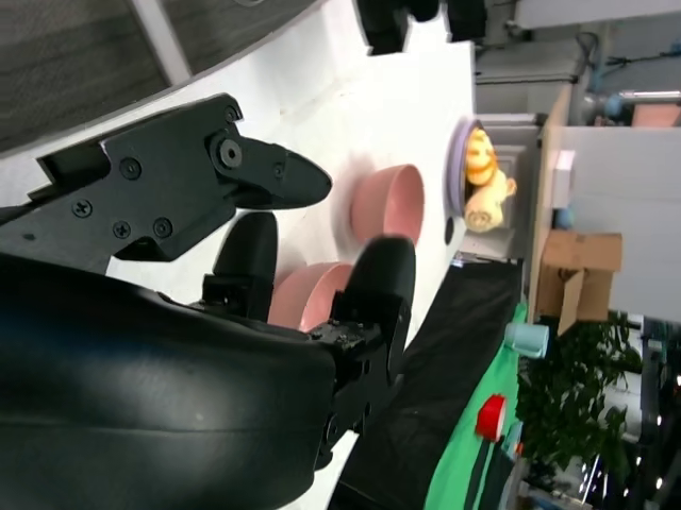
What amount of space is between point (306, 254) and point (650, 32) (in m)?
3.61

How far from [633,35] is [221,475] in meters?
3.86

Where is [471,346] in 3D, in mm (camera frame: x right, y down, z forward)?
(296, 206, 967)

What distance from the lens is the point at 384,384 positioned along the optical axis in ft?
0.43

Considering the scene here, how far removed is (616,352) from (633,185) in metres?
2.29

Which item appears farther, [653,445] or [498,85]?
[653,445]

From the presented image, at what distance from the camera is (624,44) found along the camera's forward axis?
2960mm

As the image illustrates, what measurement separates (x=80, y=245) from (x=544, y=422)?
13.250 ft

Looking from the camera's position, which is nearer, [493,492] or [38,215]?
[38,215]

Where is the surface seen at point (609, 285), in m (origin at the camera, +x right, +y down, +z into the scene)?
(1.227, 0.128, 1.921)

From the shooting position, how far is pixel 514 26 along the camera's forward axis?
7.506 feet

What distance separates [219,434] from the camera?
0.212 feet

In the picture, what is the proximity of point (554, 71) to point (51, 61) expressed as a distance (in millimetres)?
1859

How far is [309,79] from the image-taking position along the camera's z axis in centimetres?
38.0

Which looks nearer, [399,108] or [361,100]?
[361,100]

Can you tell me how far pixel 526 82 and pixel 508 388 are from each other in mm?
1395

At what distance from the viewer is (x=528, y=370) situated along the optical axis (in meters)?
3.58

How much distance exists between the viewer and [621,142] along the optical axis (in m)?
1.78

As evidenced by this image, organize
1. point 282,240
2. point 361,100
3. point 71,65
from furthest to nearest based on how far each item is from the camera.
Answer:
point 71,65 > point 361,100 > point 282,240

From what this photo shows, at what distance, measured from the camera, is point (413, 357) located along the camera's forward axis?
38.34 inches

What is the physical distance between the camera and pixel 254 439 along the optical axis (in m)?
0.07

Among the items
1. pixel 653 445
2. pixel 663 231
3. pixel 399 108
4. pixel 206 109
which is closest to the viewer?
pixel 206 109

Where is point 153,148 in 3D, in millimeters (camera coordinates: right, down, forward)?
(-34, -20, 75)
